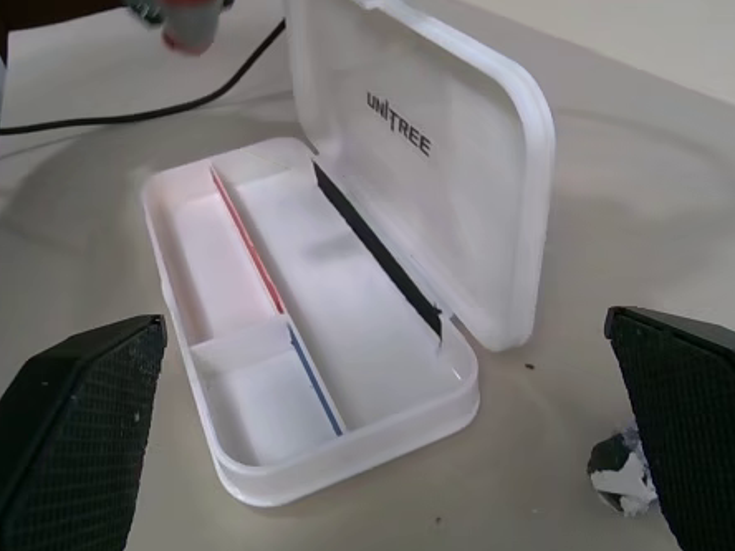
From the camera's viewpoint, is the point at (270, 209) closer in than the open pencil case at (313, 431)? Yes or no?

No

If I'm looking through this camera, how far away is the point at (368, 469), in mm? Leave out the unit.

193

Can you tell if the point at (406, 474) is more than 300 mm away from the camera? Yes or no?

No

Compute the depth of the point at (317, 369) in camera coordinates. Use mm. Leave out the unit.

217

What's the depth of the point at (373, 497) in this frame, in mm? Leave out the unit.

187

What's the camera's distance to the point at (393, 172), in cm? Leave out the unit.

24.6

